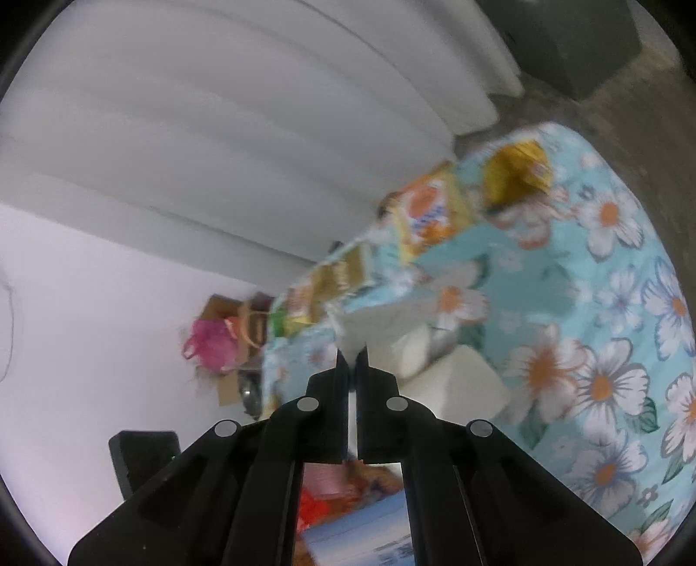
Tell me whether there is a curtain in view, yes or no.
Yes, a pale curtain hangs beside the table.

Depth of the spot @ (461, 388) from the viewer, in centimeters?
15.9

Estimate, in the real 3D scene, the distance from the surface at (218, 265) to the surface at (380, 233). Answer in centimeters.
102.5

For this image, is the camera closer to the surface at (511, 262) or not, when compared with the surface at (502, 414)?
No

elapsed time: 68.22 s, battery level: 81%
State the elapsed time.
The elapsed time is 68.22 s.

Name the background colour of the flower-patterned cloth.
Light blue

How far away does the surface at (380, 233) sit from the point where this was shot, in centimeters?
33.3

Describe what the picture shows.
A tilted wide-angle view past a black gripper shows a table with a floral cloth, holding snack packets and other items, beside a pale curtain and a white wall.

